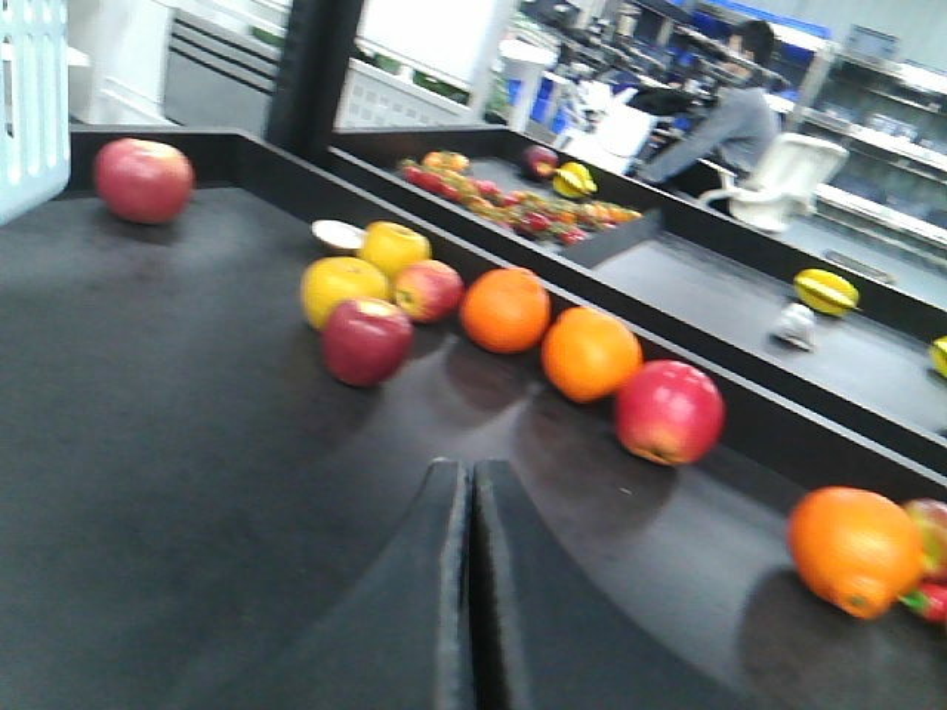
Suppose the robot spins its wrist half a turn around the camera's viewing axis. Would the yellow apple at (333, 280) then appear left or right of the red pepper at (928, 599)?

right

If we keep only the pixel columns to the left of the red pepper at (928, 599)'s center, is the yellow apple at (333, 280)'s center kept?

yes

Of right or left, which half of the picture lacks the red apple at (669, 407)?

left

